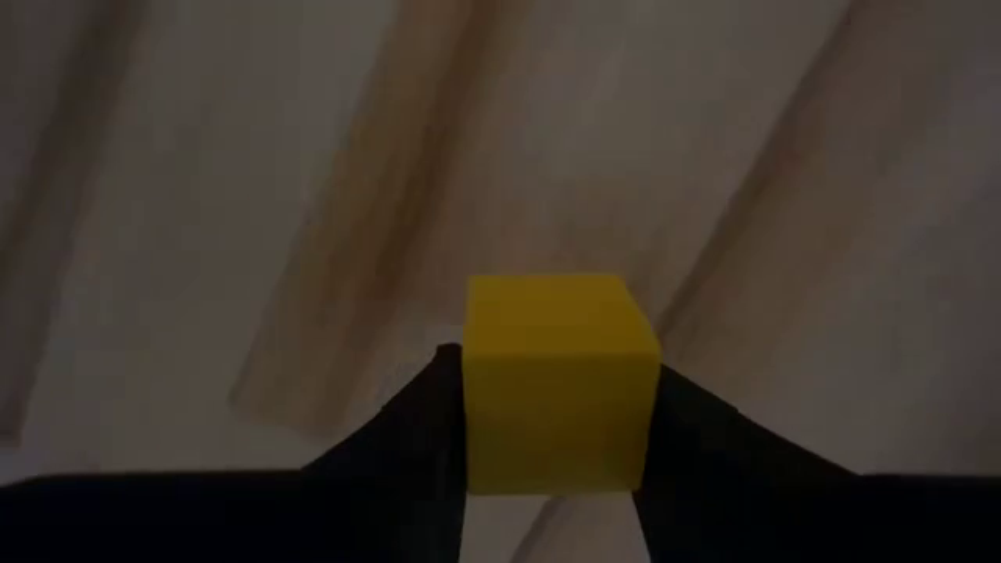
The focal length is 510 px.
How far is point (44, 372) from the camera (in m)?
0.121
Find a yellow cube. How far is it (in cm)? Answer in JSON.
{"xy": [560, 349], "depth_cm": 7.8}
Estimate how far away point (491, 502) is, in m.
0.148
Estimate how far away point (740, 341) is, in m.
0.144
